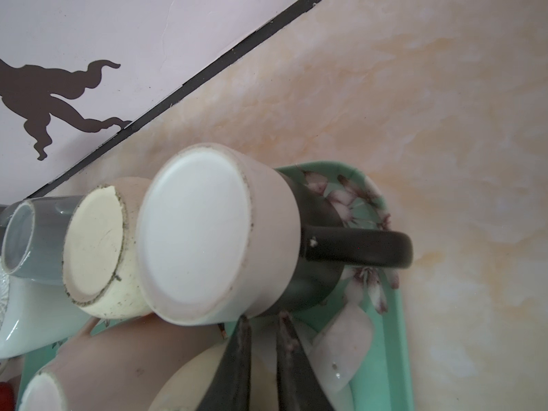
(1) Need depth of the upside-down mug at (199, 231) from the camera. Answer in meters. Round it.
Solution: 0.09
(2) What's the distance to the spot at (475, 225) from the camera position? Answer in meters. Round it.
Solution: 0.14
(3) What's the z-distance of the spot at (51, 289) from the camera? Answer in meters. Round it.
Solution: 0.20
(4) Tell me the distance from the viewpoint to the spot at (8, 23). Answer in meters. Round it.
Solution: 0.21
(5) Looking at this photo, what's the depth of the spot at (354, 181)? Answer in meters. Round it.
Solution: 0.17
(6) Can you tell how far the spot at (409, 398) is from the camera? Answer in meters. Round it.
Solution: 0.14
